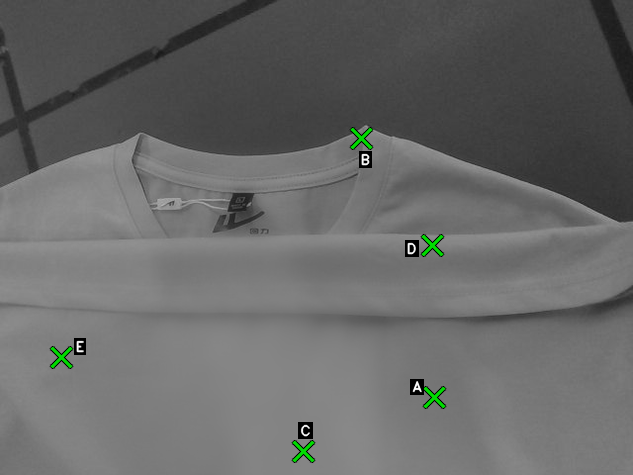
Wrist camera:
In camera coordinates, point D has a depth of 26.1 cm.
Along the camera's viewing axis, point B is 28.1 cm out.
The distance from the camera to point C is 28.3 cm.
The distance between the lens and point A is 26.6 cm.
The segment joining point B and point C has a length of 19.7 cm.
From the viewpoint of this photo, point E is 32.8 cm away.
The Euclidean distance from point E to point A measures 26.0 cm.
